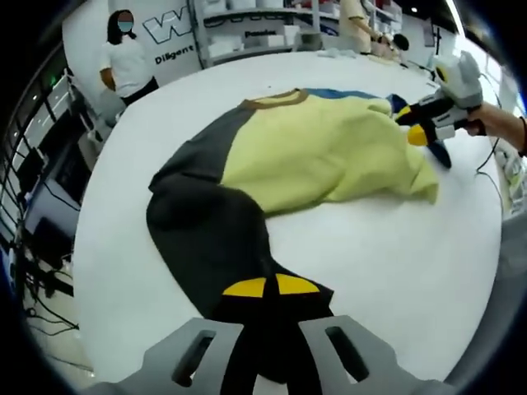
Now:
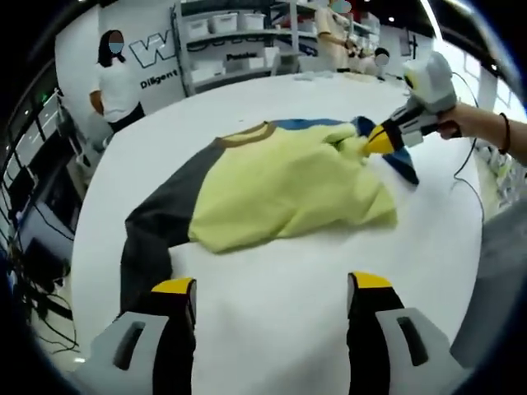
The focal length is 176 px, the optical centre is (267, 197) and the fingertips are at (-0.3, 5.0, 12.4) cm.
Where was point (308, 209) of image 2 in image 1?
[357, 173]
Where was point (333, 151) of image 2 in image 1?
[384, 117]
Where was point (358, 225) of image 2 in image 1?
[405, 196]
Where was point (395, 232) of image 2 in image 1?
[435, 208]
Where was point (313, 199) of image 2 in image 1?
[362, 164]
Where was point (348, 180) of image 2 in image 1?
[400, 147]
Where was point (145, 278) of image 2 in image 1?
[175, 237]
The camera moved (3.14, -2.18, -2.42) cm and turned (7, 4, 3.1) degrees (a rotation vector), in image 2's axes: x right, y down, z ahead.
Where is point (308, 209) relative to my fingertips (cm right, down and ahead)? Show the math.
Match in image 1: (357, 173)
Lens distortion: too large to triangulate
Depth ≈ 17.4 cm
Right of the camera = (x - centre x) × depth / focal length = (308 - 267) × 17.4 / 176 = 4.1 cm
Down from the camera = (y - centre y) × depth / focal length = (209 - 197) × 17.4 / 176 = 1.2 cm
Offset = (right, down, depth) - fingertips = (4.1, 1.2, 17.4) - (-0.3, 5.0, 12.4) = (4.4, -3.8, 5.0) cm
Between the fingers? no
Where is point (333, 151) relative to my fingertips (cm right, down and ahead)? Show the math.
Match in image 1: (384, 117)
Lens distortion: too large to triangulate
Depth ≈ 17.9 cm
Right of the camera ≈ 7.4 cm
Down from the camera ≈ -5.0 cm
Offset = (right, down, depth) - fingertips = (7.4, -5.0, 17.9) - (-0.3, 5.0, 12.4) = (7.7, -10.0, 5.5) cm
Between the fingers? no
